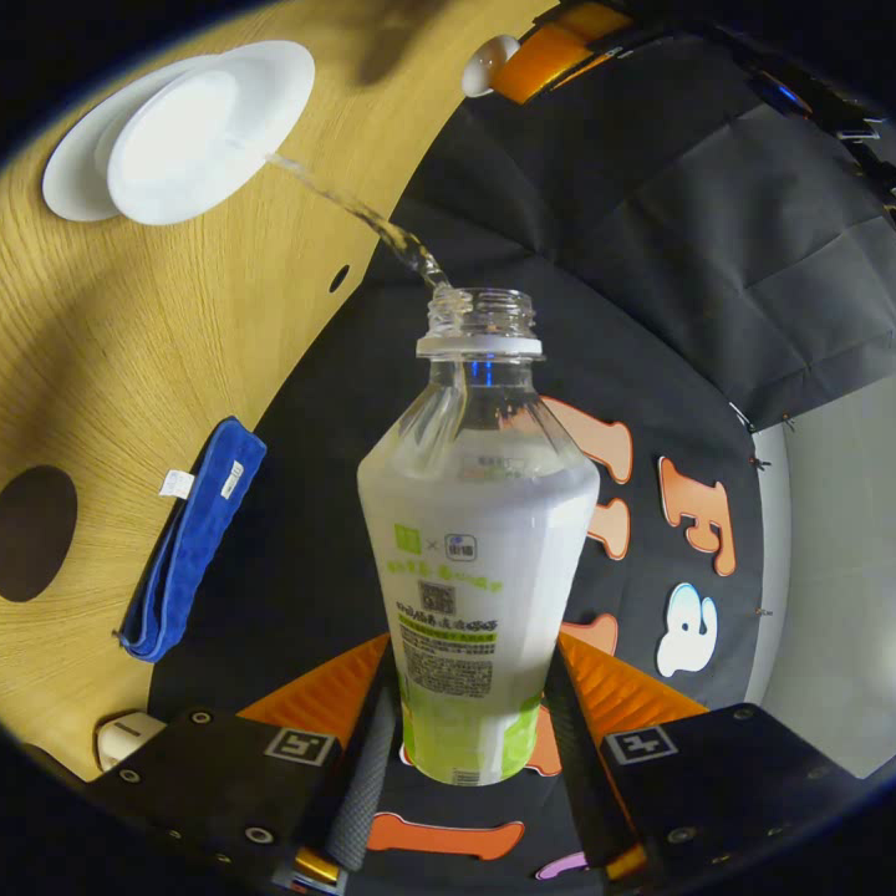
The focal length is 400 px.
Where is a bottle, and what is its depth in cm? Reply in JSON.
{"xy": [478, 477], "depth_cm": 7.6}
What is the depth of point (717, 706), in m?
0.714
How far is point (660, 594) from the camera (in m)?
0.700
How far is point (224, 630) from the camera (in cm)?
39.8
